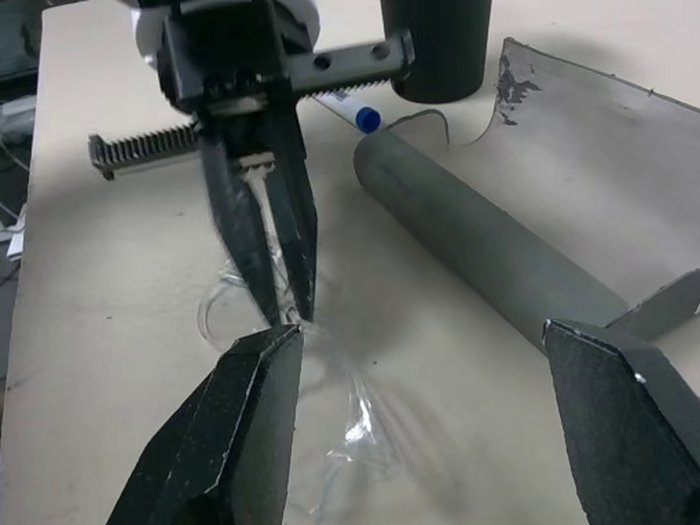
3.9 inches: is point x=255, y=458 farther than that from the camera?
nope
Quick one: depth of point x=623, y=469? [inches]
~3 inches
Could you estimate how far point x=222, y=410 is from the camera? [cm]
~7 centimetres
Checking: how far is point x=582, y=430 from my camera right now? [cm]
~9 centimetres
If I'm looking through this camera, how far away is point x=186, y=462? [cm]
~6 centimetres
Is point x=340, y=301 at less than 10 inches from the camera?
yep
